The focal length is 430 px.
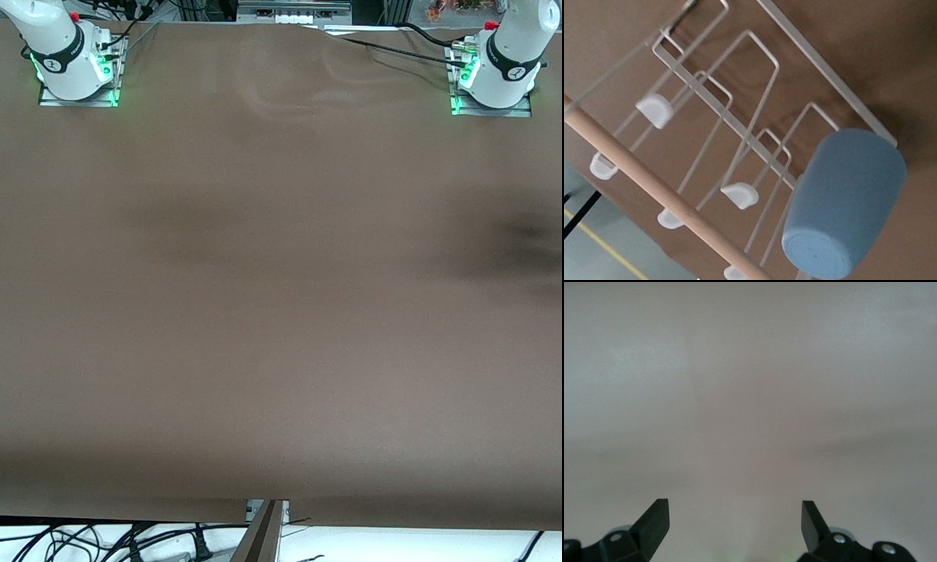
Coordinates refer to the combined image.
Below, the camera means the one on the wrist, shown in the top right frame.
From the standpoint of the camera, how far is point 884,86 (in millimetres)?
367

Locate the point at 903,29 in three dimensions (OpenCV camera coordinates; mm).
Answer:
(115, -83, 330)

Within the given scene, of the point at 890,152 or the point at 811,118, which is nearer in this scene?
the point at 890,152

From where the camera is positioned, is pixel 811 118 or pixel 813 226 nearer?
pixel 813 226

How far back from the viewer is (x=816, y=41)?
1.199 ft

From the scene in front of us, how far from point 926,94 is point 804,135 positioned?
125mm

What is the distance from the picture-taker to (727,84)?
0.43 m

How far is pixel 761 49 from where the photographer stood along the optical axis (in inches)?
15.33

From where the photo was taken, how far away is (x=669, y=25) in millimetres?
411

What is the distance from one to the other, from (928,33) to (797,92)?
0.12m

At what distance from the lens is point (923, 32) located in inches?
12.84

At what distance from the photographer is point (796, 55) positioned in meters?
0.38

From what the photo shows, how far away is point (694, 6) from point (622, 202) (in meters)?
0.40

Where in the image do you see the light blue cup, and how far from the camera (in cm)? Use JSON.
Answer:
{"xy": [843, 204], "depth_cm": 28.7}

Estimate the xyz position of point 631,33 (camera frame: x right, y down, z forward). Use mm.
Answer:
(-121, -108, 440)

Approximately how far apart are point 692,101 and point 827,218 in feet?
0.77

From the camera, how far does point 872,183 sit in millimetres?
298

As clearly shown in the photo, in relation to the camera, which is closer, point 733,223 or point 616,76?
point 616,76
